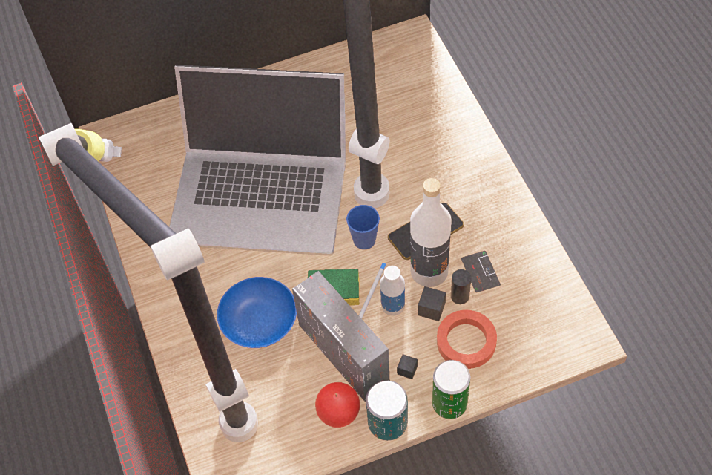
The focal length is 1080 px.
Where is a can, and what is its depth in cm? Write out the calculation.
Pixel: (450, 389)
Edges: (432, 389), (469, 389)
Size in pixels = 469 - 432 = 37 px
Physical size ≈ 6.4 cm
Depth = focal length × physical size / size in pixels = 1080 × 6.4 / 37 = 186.8 cm
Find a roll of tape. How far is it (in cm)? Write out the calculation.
Pixel: (472, 320)
Edges: (438, 327), (494, 348)
Size in pixels = √((494 - 438)² + (348 - 327)²) = 60 px
Physical size ≈ 11.4 cm
Depth = focal length × physical size / size in pixels = 1080 × 11.4 / 60 = 205.2 cm
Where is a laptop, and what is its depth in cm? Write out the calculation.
Pixel: (261, 158)
Edges: (253, 250), (262, 69)
Size in pixels = √((262 - 253)² + (250 - 69)²) = 181 px
Physical size ≈ 36.8 cm
Depth = focal length × physical size / size in pixels = 1080 × 36.8 / 181 = 219.6 cm
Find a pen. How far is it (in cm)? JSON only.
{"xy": [371, 290], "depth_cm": 214.0}
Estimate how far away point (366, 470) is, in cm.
278.2
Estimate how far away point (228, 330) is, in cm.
209.4
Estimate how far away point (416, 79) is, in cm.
243.3
